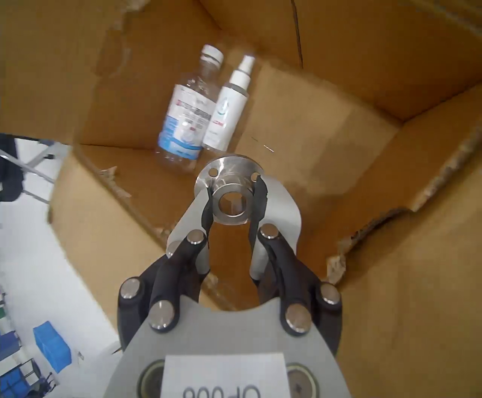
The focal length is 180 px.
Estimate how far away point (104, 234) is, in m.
0.189
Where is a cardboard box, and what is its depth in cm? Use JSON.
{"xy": [91, 76], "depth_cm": 18.5}
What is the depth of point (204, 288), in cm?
15.6
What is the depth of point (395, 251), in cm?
9.2
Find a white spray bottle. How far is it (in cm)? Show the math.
Position in the image: (233, 94)
Edges: (213, 150), (248, 55)
Span in the image = sqrt((248 - 213)^2 + (150 - 55)^2) = 101 px
Physical span ≈ 13.7 cm
Depth = focal length * physical span / span in the image = 180 * 13.7 / 101 = 24.4 cm
